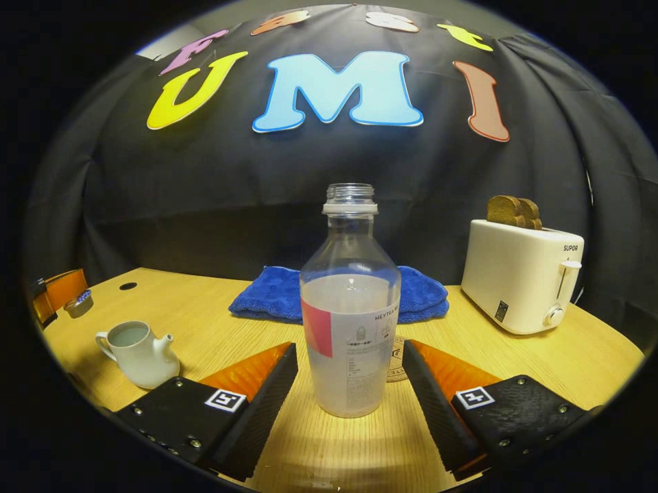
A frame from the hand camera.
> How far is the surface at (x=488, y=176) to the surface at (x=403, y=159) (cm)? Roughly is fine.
21 cm
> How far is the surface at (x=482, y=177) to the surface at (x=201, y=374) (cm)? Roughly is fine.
62 cm
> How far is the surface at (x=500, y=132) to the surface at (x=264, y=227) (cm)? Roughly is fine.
63 cm
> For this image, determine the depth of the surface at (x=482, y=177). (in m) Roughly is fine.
0.37 m
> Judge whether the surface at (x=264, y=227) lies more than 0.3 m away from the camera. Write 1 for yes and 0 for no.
1
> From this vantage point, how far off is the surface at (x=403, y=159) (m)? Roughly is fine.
0.38 m
